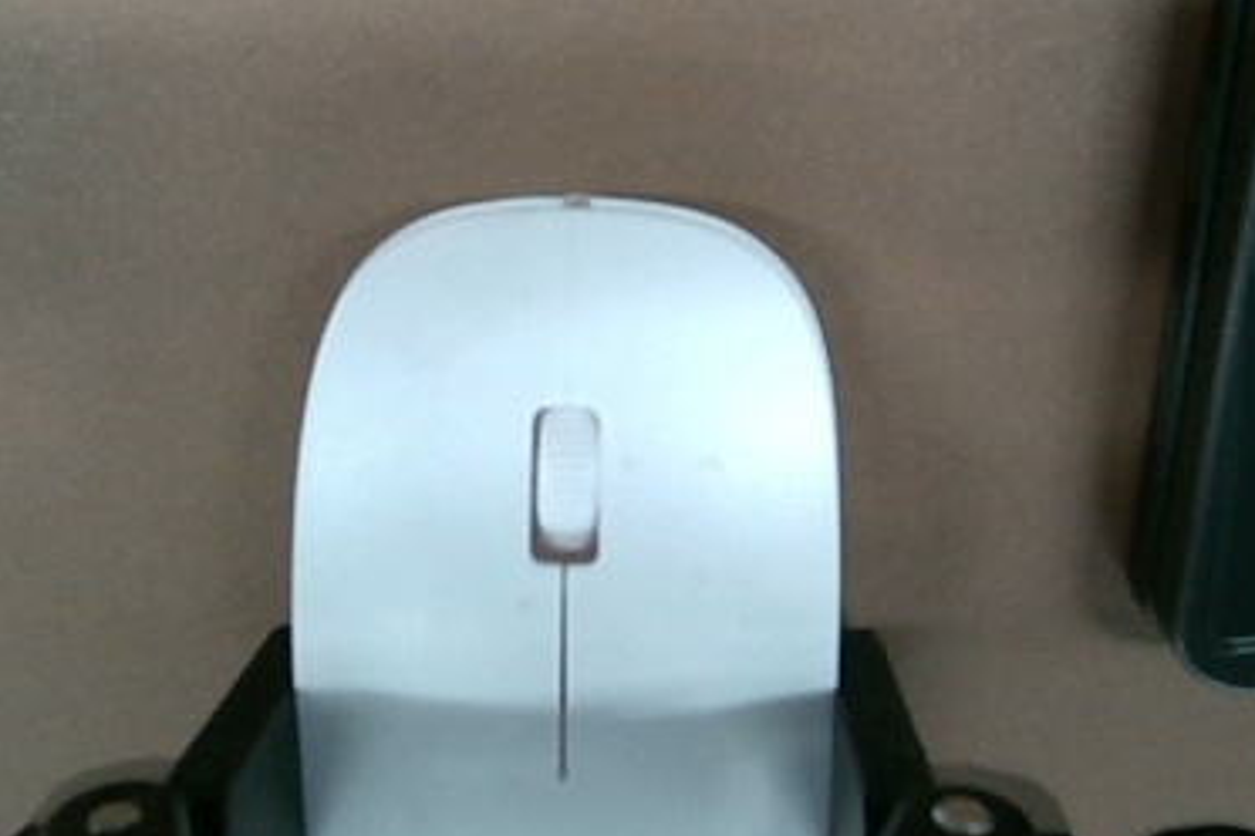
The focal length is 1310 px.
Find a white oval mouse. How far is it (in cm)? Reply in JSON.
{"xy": [565, 507], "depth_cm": 13.6}
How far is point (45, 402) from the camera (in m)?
0.151
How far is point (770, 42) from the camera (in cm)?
14.1
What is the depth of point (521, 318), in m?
0.135
